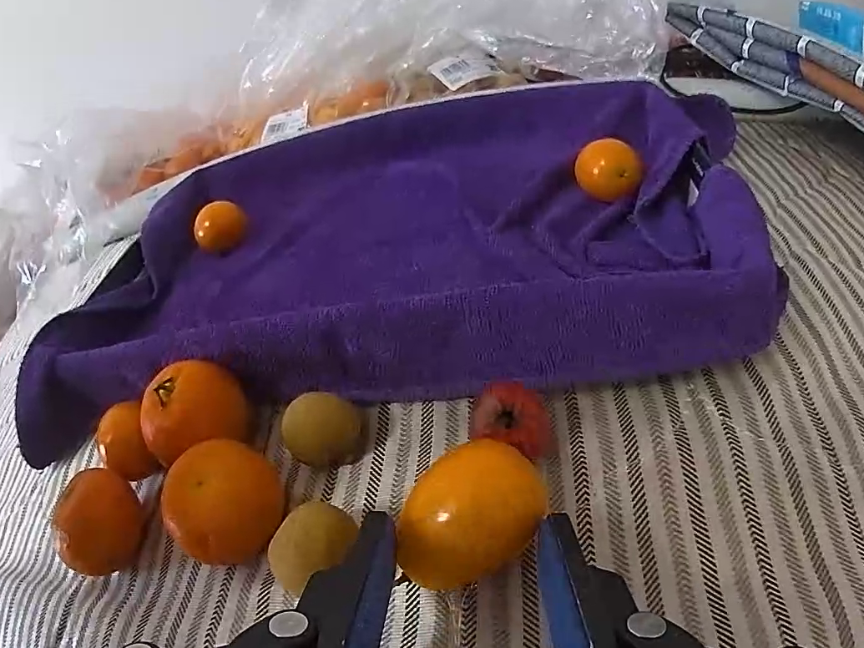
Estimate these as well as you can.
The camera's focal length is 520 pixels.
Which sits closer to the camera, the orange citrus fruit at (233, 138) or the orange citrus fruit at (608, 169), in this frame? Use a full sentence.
Between the orange citrus fruit at (608, 169) and the orange citrus fruit at (233, 138), the nearer to the camera turns out to be the orange citrus fruit at (608, 169).
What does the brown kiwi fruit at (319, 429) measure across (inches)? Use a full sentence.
The brown kiwi fruit at (319, 429) is approximately 1.0 inches in width.
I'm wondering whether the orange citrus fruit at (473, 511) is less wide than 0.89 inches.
nope
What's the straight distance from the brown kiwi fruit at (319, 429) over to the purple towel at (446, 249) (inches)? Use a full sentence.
The distance from the brown kiwi fruit at (319, 429) to the purple towel at (446, 249) is 4.3 inches.
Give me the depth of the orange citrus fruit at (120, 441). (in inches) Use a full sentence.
The orange citrus fruit at (120, 441) has a depth from the camera of 6.5 inches.
